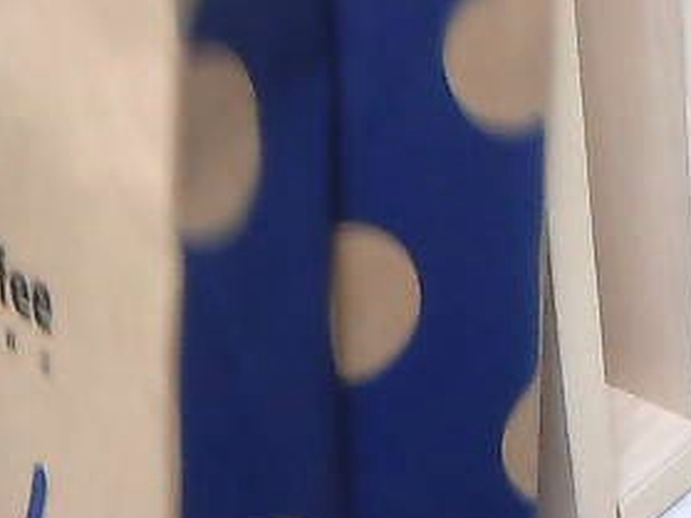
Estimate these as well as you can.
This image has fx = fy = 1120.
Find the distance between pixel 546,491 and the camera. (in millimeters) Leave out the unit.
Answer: 329
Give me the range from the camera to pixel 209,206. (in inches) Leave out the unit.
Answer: 7.6
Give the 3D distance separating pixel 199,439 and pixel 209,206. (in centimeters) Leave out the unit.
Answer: 4.3
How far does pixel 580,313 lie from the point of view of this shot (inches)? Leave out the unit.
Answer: 11.8
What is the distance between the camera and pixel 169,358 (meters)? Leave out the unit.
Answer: 0.198
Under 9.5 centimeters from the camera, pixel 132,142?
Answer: no
